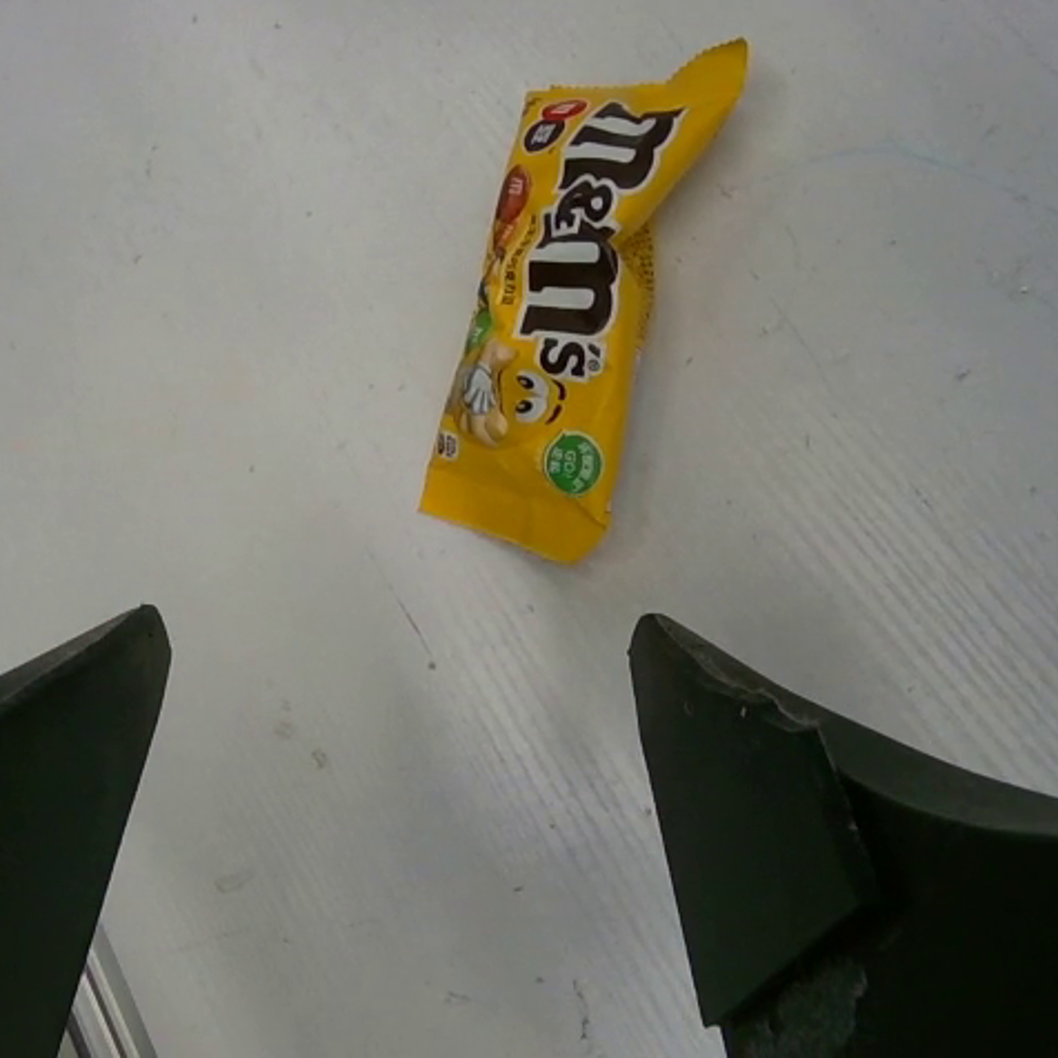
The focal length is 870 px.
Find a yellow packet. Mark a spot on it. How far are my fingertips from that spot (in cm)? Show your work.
Where the fingertips would meet: at (397, 634), depth ≈ 14.9 cm
Yellow packet: at (525, 463), depth ≈ 22.9 cm
Forward = object depth - fingertip depth = 22.9 - 14.9 = 8.0 cm
Right of the fingertips ≈ 3.0 cm
Down from the fingertips ≈ -3.6 cm
Straight-line distance = sqrt(forward^2 + right^2 + down^2) = sqrt(8.0^2 + 3.0^2 + (-3.6)^2) = 9.3 cm
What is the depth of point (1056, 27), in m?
0.206
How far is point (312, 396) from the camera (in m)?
0.281
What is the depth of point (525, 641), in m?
0.247
